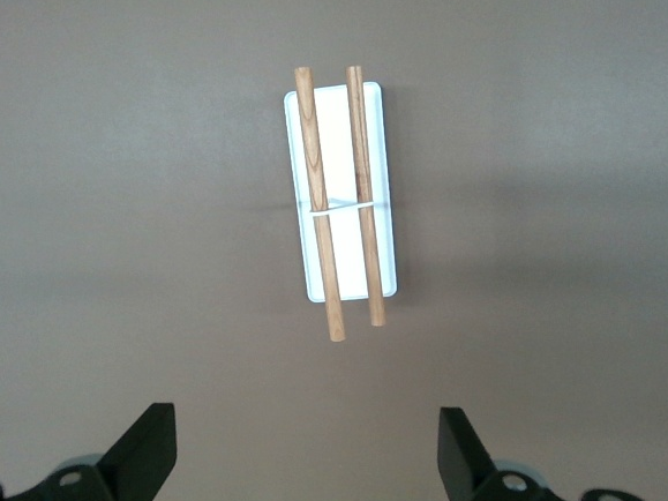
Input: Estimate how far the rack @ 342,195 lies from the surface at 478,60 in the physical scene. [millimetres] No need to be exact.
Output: Just about 206 mm.
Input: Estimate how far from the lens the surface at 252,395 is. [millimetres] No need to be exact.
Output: I'd say 576 mm.
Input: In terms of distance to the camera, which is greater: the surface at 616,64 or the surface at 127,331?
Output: The surface at 127,331 is further away.
